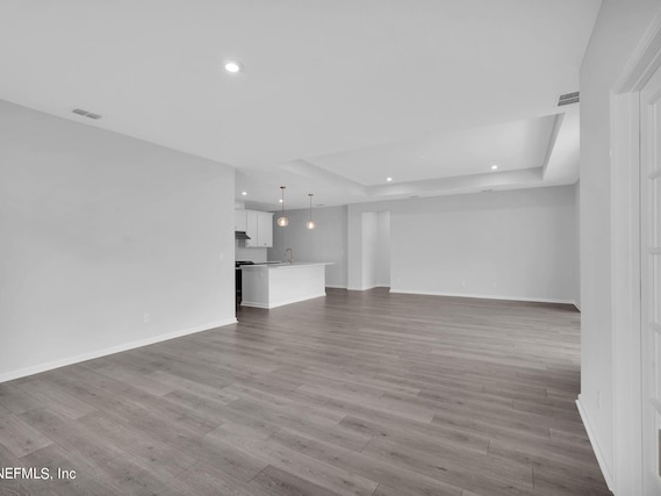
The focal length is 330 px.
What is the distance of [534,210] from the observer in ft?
26.0

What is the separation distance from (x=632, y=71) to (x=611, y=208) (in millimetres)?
604

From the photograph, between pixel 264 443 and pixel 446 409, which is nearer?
pixel 264 443

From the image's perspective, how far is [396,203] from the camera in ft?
31.2

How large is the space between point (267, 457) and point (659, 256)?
7.25 feet

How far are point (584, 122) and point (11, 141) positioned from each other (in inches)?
193

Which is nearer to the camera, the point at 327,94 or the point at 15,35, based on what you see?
the point at 15,35

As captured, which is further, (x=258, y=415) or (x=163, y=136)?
(x=163, y=136)

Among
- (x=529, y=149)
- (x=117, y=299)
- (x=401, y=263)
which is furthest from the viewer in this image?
(x=401, y=263)

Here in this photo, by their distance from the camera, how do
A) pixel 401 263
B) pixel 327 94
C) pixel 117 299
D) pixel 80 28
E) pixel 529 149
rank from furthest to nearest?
pixel 401 263
pixel 529 149
pixel 117 299
pixel 327 94
pixel 80 28

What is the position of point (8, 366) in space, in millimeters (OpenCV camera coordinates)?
(-3098, 1139, 3071)

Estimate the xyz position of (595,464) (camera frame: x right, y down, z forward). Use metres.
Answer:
(1.50, 1.23, 1.93)

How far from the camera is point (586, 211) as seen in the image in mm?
2268

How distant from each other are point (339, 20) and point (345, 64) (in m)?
0.53

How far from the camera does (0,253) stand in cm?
301

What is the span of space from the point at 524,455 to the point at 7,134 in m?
4.99

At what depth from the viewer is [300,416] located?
2.46 meters

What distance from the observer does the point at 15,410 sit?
250cm

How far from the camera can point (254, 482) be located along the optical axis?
1.75m

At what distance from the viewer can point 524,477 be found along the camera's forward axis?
1.81m

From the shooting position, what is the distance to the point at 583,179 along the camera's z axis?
236cm

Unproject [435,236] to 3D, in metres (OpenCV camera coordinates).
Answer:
(2.82, -0.32, 9.06)

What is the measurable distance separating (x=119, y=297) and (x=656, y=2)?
4.89m
